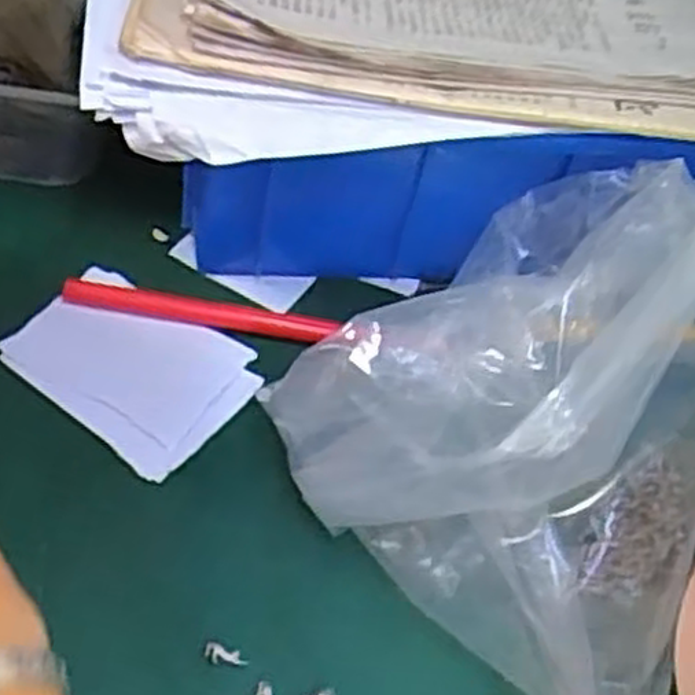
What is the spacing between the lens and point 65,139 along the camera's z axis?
39.2 cm

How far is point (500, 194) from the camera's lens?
0.371m

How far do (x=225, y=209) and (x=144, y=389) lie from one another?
8.1 centimetres

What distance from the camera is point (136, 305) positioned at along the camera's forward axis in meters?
0.374

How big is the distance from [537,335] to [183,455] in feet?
0.421

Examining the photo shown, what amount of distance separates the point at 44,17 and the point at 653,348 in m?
0.247

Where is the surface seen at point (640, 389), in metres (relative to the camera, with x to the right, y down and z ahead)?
(0.082, 0.011, 0.284)

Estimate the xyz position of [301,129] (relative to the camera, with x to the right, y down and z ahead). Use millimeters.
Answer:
(-15, -70, 316)

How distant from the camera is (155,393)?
0.353 meters

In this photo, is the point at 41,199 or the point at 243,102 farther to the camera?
the point at 41,199

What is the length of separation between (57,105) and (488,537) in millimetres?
216

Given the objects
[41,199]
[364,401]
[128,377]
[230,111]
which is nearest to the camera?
[364,401]

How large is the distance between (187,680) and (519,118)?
205mm

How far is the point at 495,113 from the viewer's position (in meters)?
0.332

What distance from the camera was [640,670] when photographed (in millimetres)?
297

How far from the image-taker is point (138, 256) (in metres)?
0.405

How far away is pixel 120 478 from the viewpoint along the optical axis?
0.334 m

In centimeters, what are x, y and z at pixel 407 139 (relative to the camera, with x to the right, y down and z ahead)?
(2.0, -6.9, 32.9)

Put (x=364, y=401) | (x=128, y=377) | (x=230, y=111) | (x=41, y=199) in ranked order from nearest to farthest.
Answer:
1. (x=364, y=401)
2. (x=230, y=111)
3. (x=128, y=377)
4. (x=41, y=199)

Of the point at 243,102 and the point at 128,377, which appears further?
the point at 128,377

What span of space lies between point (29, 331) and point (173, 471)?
0.255 ft

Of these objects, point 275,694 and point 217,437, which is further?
point 217,437

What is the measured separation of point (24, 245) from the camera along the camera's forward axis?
1.327 feet
